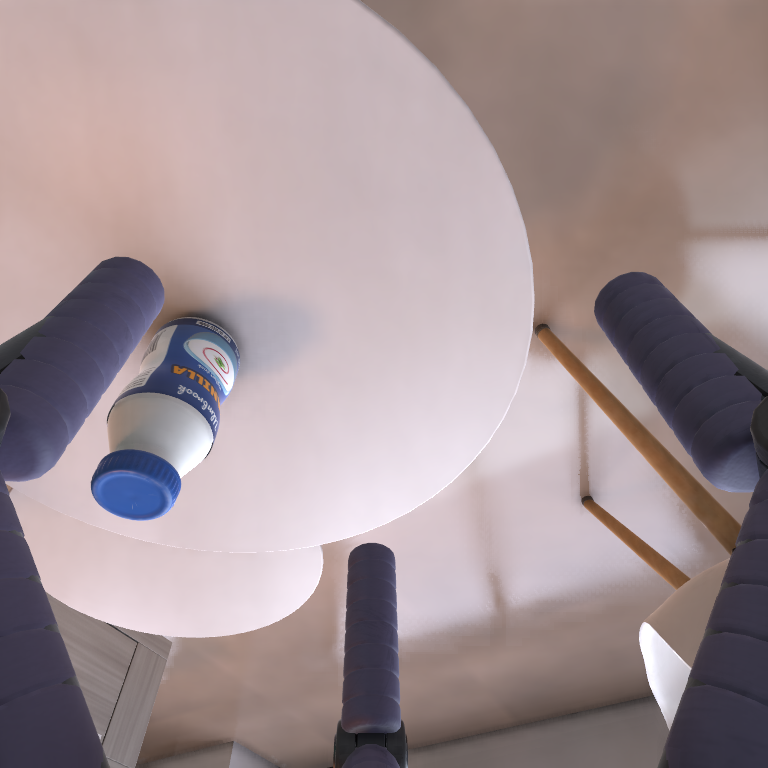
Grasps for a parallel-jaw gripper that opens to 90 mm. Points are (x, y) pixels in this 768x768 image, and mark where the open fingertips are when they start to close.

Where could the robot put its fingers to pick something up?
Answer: [[85, 409], [225, 461]]

